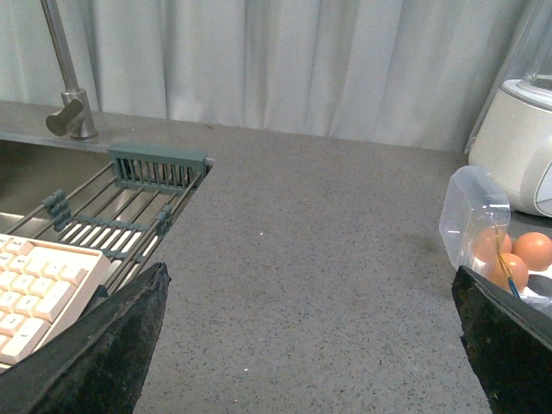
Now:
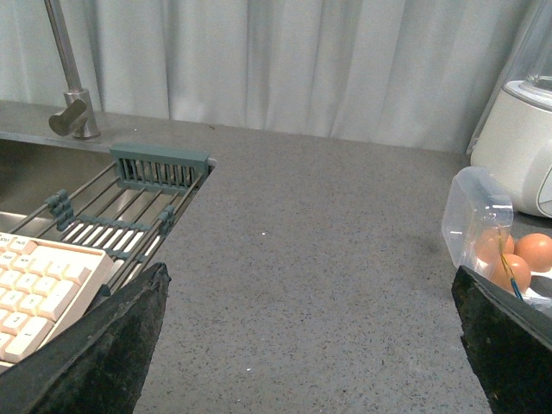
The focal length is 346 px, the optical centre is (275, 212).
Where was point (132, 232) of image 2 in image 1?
[130, 232]
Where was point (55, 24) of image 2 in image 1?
[52, 24]
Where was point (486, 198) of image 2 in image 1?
[484, 198]
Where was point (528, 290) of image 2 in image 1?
[525, 289]
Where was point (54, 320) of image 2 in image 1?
[51, 321]
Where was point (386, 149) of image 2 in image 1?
[384, 148]
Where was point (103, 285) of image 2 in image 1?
[100, 286]
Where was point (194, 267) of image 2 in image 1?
[191, 267]
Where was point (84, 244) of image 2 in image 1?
[82, 244]
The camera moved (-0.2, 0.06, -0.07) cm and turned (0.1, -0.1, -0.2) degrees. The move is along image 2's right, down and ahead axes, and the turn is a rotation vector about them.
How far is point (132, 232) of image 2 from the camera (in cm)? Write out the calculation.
Same point in image 1: (130, 232)
Lens distortion: small
Without the rotation = (130, 232) rotated by (-0.1, 0.1, 0.2) degrees = (131, 232)
Shift in x = 131 - 132 = -1 px, too small to triangulate
Depth by eye ≈ 55.1 cm
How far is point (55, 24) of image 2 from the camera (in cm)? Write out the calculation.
Same point in image 1: (52, 24)
Lens distortion: small
Without the rotation = (52, 24) rotated by (-0.1, 0.1, 0.2) degrees = (54, 24)
Shift in x = 54 - 55 = -1 px, too small to triangulate
Depth by eye ≈ 56.8 cm
